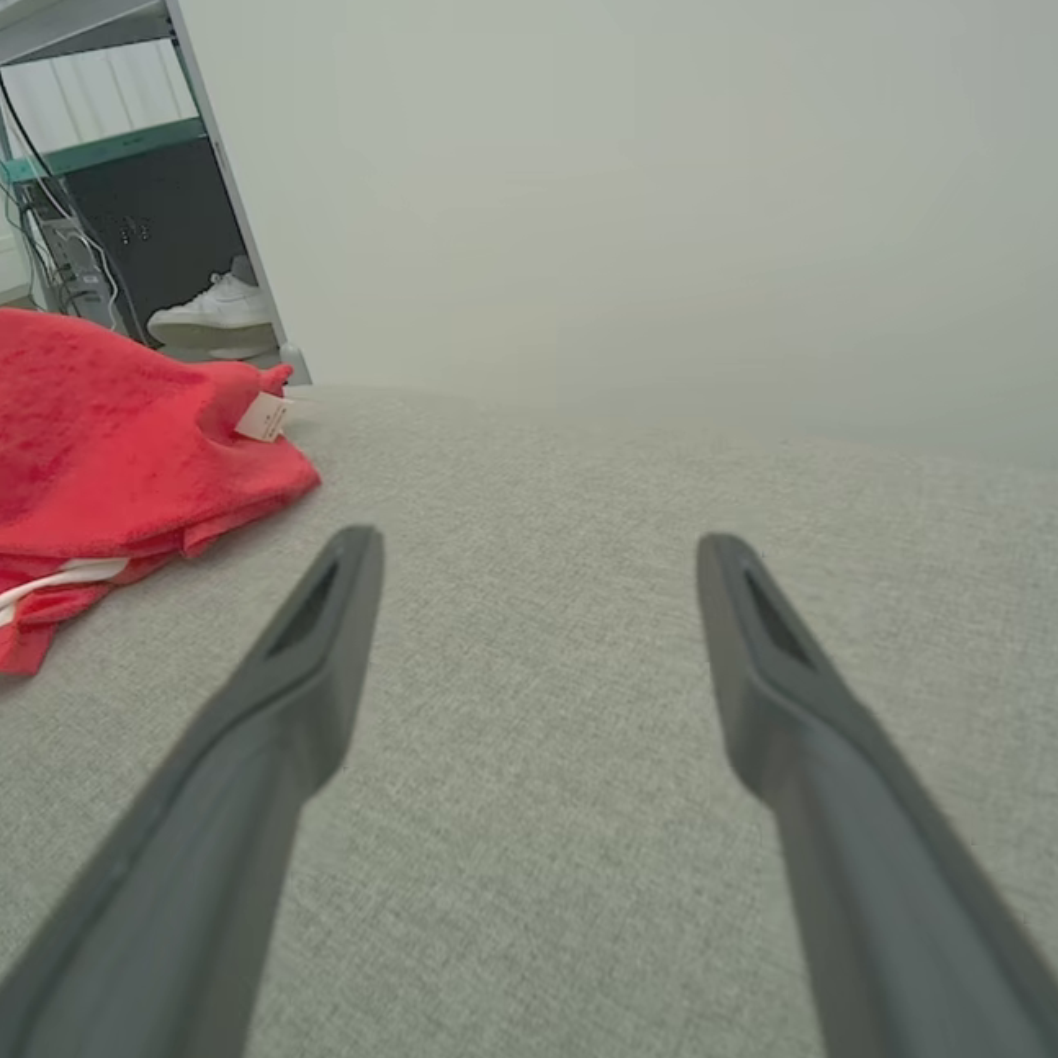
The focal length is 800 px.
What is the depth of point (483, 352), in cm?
87.9
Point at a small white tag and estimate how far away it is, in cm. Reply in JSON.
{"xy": [259, 425], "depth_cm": 41.1}
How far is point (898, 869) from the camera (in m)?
0.063
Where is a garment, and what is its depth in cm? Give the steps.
Location: (62, 471)
Opposite edges: (5, 309), (102, 594)
Size in pixels = √((102 − 5)² + (594 − 309)²) = 301 px
True size ≈ 13.2 cm
Depth = focal length × true size / size in pixels = 800 × 13.2 / 301 = 35.1 cm
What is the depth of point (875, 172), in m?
0.557
